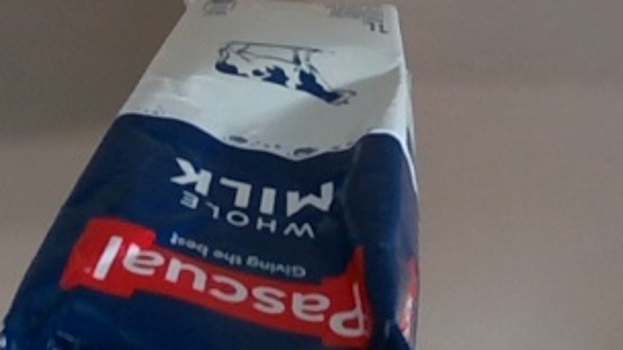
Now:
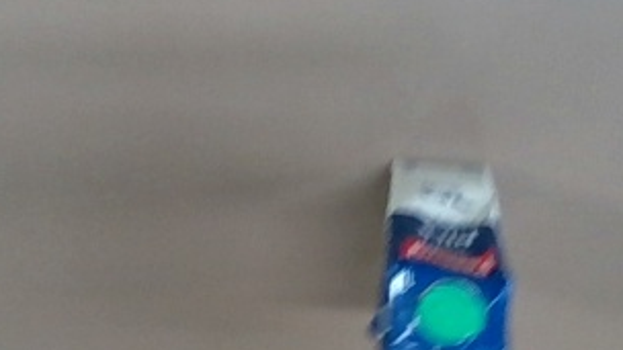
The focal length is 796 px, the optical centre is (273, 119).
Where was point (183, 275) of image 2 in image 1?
hidden
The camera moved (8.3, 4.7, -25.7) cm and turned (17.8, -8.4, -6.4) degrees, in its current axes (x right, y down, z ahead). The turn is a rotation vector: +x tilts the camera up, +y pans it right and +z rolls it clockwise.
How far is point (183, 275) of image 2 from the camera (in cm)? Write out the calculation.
Match in image 1: hidden, so can't triangulate
Depth by eye ≈ 68.1 cm
